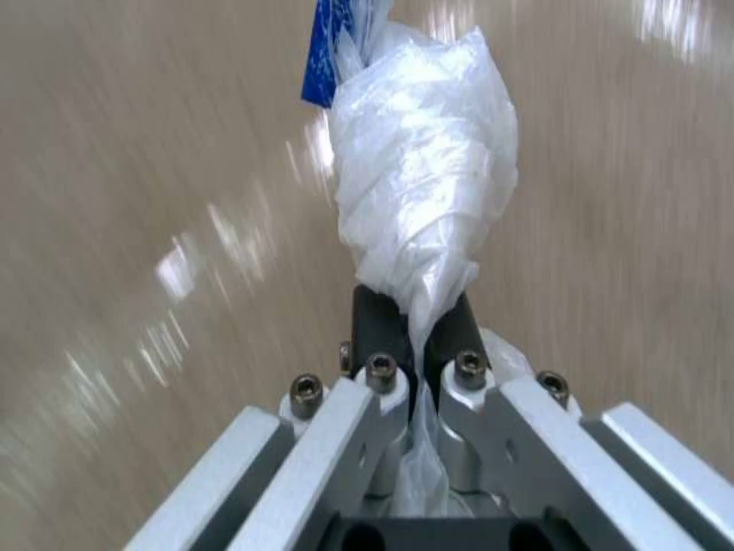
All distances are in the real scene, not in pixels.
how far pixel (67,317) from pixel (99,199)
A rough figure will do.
6 cm

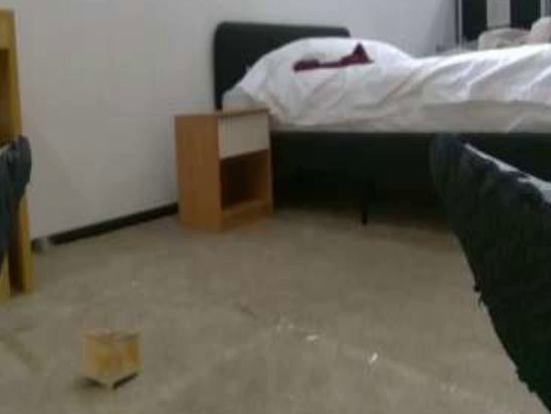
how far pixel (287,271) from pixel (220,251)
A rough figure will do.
36 cm

